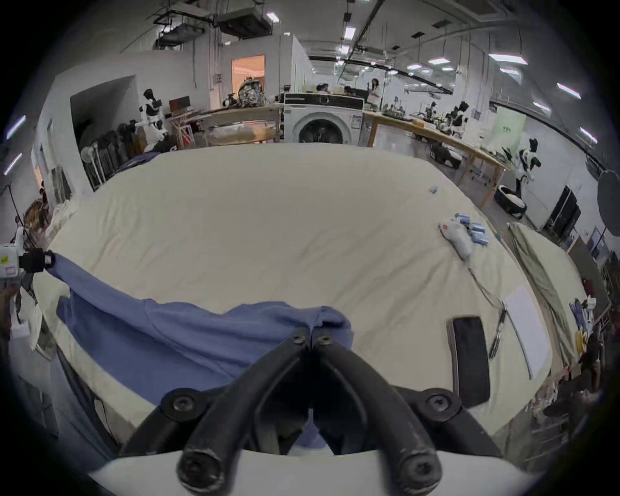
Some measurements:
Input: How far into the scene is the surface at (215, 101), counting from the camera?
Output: 411.9 centimeters or so.
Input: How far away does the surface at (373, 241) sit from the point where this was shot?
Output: I'd say 36.7 centimeters.
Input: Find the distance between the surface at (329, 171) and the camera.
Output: About 59.6 centimeters.
